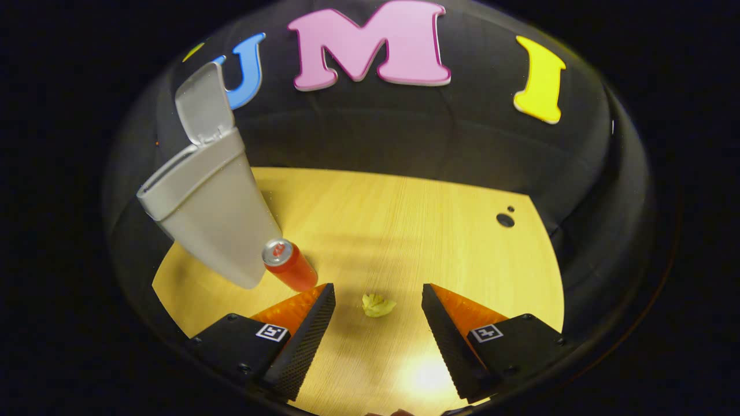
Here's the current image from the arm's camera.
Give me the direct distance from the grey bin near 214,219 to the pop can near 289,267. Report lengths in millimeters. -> 140
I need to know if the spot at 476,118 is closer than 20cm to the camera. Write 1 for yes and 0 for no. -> 0
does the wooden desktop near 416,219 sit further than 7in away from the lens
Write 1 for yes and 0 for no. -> 1
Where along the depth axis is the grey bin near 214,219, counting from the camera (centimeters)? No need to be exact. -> 19
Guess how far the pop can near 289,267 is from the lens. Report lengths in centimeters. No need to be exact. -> 23
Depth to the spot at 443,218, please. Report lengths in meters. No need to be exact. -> 0.40
